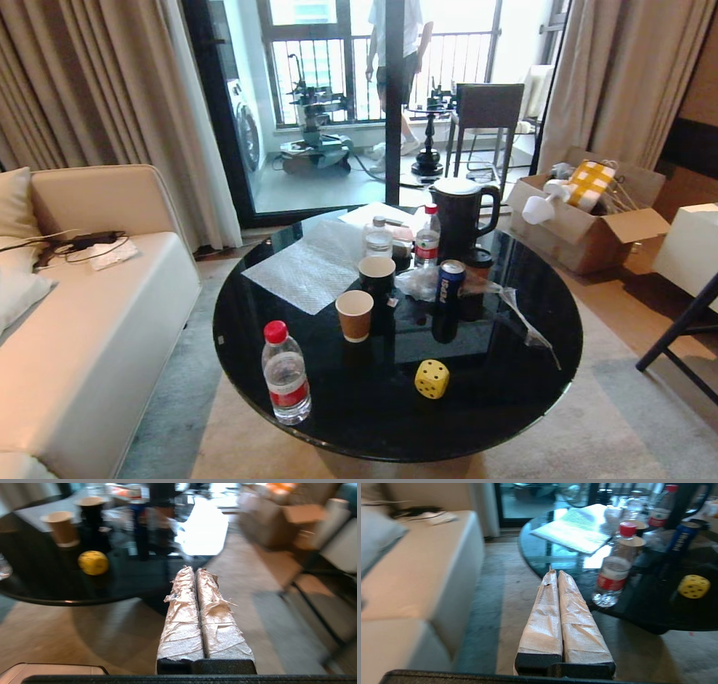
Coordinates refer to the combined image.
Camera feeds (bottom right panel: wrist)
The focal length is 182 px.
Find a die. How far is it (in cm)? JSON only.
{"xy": [694, 586], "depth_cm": 48.9}
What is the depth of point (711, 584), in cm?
56.7
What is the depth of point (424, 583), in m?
0.556
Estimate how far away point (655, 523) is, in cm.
74.5
